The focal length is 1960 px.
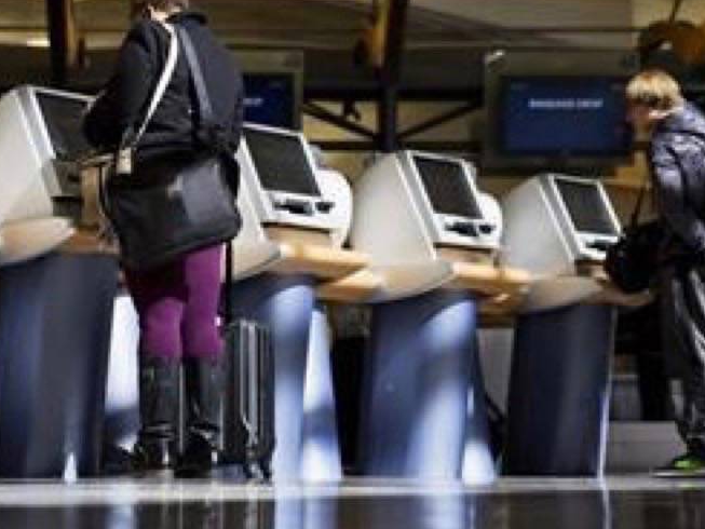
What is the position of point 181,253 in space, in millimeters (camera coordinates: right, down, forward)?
(-513, -34, 5874)

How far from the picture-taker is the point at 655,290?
8847mm

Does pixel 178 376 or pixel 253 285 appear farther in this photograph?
pixel 253 285

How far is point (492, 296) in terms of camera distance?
8.95 meters

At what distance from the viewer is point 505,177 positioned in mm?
15419

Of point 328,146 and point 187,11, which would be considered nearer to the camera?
point 187,11

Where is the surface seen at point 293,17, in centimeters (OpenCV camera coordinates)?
(-44, -184, 1460)

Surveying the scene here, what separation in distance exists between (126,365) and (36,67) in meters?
6.33

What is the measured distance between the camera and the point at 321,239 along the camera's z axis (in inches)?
308

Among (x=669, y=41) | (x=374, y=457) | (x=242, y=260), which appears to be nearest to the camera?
(x=242, y=260)

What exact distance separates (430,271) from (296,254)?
3.43 feet

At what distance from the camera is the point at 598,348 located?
944 cm

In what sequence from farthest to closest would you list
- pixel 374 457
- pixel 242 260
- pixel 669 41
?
pixel 669 41
pixel 374 457
pixel 242 260

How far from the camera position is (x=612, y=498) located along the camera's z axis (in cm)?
570

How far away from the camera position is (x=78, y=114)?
23.6ft

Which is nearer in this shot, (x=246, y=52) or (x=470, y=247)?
(x=470, y=247)

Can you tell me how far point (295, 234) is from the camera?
764 cm

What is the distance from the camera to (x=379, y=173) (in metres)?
8.60

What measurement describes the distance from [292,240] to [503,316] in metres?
3.12

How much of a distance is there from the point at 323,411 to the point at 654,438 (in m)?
3.42

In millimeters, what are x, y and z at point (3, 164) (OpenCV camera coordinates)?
(-1233, -354, 6876)

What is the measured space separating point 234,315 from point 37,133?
134cm

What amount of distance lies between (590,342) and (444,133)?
237 inches
